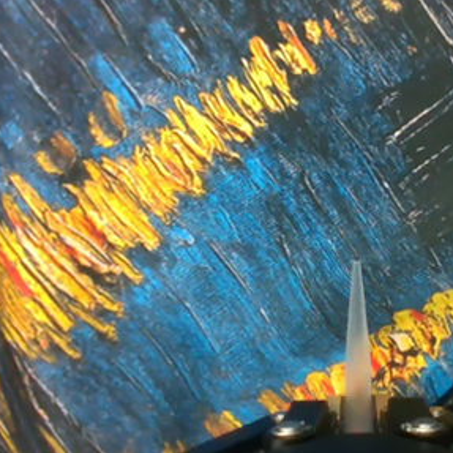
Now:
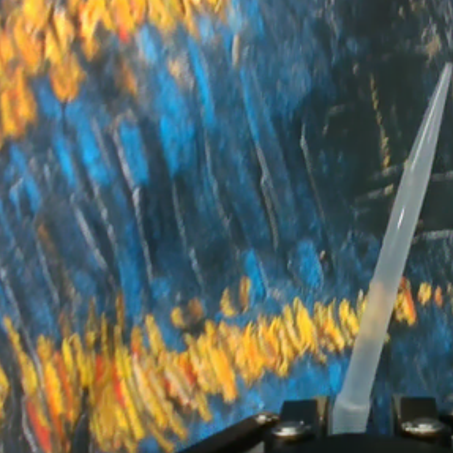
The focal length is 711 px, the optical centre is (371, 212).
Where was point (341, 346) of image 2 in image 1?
[250, 132]
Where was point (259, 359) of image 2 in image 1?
[166, 185]
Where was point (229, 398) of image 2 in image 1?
[153, 245]
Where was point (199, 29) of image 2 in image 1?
out of view
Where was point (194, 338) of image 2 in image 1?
[80, 187]
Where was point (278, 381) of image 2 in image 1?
[197, 202]
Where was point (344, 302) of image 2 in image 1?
[231, 78]
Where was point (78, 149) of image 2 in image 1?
out of view
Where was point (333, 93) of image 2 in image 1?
out of view
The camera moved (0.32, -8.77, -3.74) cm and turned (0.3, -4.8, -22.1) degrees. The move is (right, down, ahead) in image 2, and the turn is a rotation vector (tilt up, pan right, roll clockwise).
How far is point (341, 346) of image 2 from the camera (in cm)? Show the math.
Match in image 1: (250, 132)
Lens distortion: small
Without the rotation = (250, 132) rotated by (-0.3, 4.8, 22.1) degrees = (347, 108)
Parallax in y = 108 - 346 = -238 px
Pixels from centre = 108 - 212 = -104 px
Depth = (focal length × move down - pixels from centre × move ahead) / parallax = (711 × (-8.77) - (-104) × (-3.74)) / (-238) = (-6235.47 - 388.96) / (-238) = -6624.43 / (-238) = 27.8 cm
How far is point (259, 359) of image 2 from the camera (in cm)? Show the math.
Match in image 1: (166, 185)
Lens distortion: small
Without the rotation = (166, 185) rotated by (-0.3, 4.8, 22.1) degrees = (252, 127)
Parallax in y = 127 - 359 = -232 px
Pixels from centre = 127 - 212 = -85 px
Depth = (focal length × move down - pixels from centre × move ahead) / parallax = (711 × (-8.77) - (-85) × (-3.74)) / (-232) = (-6235.47 - 317.9) / (-232) = -6553.37 / (-232) = 28.2 cm
